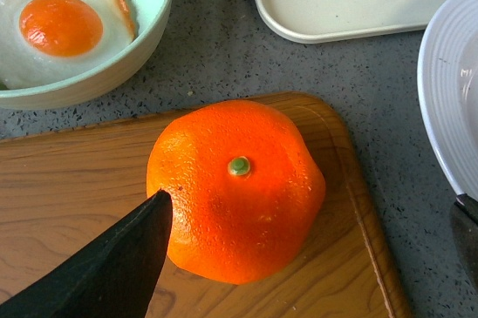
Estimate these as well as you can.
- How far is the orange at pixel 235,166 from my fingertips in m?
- 0.031m.
